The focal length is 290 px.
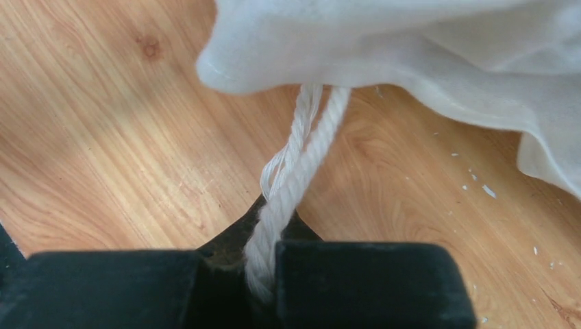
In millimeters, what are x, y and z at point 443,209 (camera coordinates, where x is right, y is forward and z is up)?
(82, 154, -25)

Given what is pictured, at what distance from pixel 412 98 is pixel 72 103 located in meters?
0.183

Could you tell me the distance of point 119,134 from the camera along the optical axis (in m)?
0.155

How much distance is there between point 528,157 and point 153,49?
20.1 cm

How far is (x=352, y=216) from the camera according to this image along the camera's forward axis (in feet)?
0.502

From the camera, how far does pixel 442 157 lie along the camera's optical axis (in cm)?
15.7

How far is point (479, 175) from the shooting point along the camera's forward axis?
0.156 meters

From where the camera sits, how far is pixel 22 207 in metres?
0.150

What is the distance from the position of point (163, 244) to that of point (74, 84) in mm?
99

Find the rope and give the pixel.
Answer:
(294, 172)

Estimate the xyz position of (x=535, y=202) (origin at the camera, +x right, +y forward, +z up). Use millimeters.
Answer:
(132, 155, -21)

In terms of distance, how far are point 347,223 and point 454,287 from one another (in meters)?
0.124

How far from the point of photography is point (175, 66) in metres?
0.159

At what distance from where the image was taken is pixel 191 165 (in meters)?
0.154

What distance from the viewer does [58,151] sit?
0.153 m
